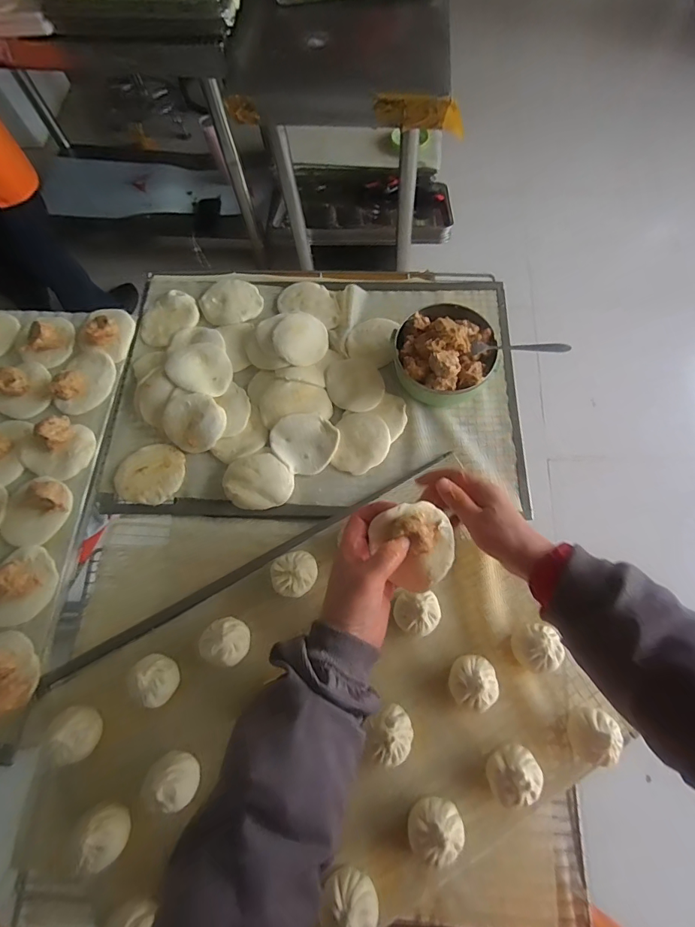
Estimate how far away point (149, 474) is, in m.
0.61
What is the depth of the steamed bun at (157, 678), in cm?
49.5
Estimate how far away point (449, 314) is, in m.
0.59
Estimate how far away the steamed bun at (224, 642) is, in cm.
51.0
